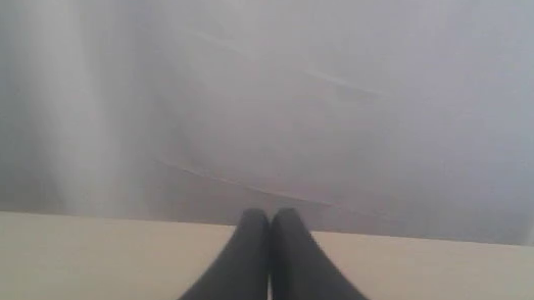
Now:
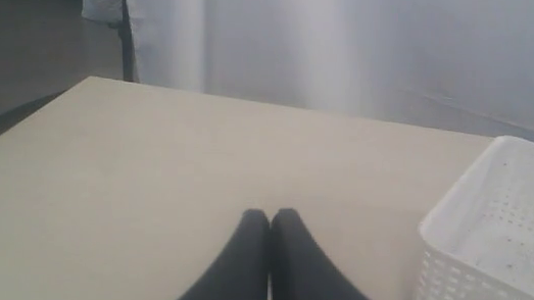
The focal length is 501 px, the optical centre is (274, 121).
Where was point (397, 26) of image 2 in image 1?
[156, 111]
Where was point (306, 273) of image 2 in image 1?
on the gripper
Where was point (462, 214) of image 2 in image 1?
out of view
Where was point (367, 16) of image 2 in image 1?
[125, 103]
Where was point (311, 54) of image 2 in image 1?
[67, 141]
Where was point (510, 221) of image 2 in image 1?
out of view
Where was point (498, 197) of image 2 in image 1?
out of view
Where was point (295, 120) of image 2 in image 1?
[36, 236]
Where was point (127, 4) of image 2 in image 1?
out of view
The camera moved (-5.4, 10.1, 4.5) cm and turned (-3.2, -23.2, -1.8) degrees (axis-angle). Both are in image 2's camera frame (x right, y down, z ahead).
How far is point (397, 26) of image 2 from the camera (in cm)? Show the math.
Same point in image 1: (156, 111)
Lens distortion: small
With the camera's turn undone = (156, 111) rotated by (3.2, 23.2, 1.8) degrees = (363, 82)
Parallax in y = 82 - 26 = 56 px
Pixels from centre = 82 - 121 = -39 px
Depth = (focal length · move down - pixels from centre · move ahead) / parallax = (501 · 10.1 - (-39) · 4.5) / 56 = (5060.1 - (-175.5)) / 56 = 5235.6 / 56 = 93.5 cm
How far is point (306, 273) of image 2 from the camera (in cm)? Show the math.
Same point in image 1: it moves with the camera, so can't triangulate
Depth ≈ 8.5 cm
